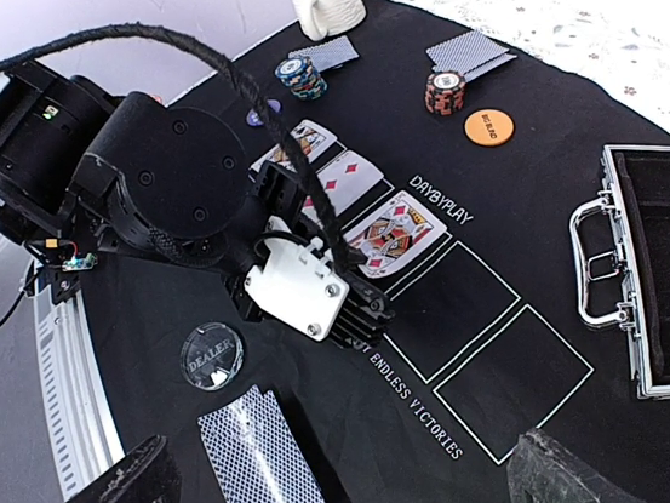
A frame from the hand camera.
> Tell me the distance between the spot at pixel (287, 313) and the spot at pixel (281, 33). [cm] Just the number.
54.5
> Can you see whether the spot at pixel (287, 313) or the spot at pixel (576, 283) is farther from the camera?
spot at pixel (576, 283)
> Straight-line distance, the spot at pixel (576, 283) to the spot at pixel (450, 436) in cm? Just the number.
14.6
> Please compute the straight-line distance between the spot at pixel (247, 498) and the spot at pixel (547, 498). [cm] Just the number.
23.4
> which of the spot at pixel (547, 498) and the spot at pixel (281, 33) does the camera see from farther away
spot at pixel (281, 33)
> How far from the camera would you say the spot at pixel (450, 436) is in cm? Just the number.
25.2
